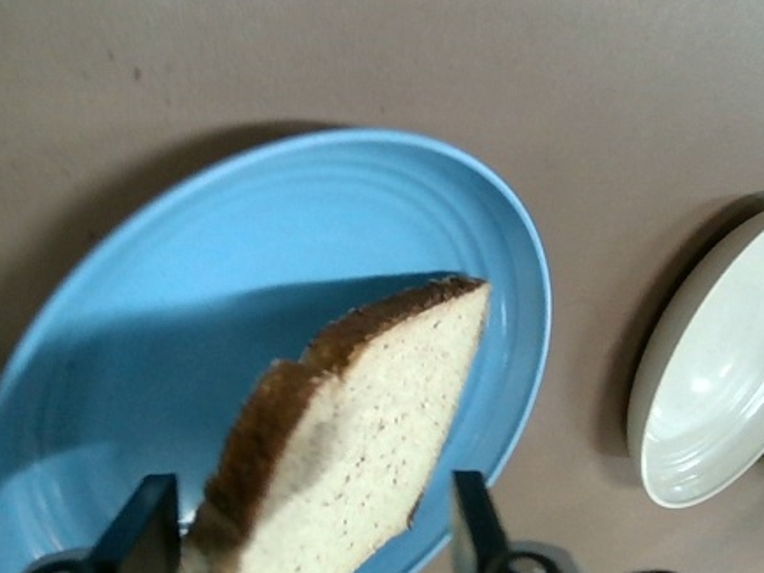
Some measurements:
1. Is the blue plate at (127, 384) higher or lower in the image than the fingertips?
higher
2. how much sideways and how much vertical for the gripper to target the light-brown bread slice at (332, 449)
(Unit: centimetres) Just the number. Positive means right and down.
[0.3, -0.9]
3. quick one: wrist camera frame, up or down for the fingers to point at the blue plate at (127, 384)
up
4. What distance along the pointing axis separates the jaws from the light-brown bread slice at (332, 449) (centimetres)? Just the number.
1.3
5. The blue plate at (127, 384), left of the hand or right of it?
left
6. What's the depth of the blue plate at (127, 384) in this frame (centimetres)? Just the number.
19.6
